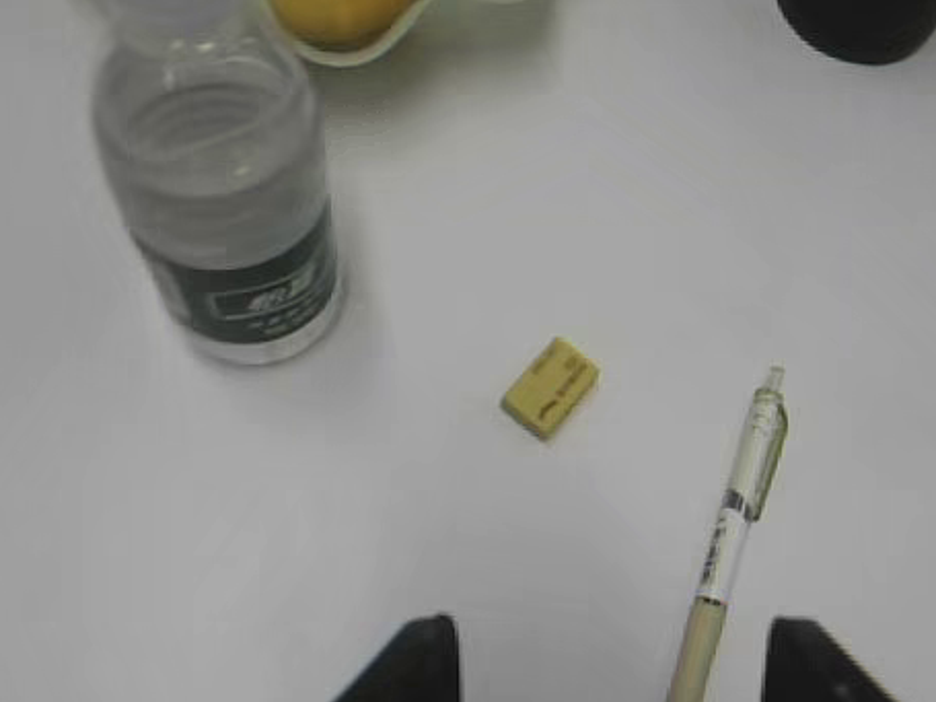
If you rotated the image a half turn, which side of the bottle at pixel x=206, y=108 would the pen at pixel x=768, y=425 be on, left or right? left
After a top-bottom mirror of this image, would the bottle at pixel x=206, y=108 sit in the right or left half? left
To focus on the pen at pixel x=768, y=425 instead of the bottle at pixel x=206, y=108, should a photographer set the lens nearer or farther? farther
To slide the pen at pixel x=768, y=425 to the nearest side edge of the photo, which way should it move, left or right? right
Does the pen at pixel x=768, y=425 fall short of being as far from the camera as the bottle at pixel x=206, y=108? no
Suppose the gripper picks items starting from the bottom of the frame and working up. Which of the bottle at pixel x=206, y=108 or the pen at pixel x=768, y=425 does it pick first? the pen
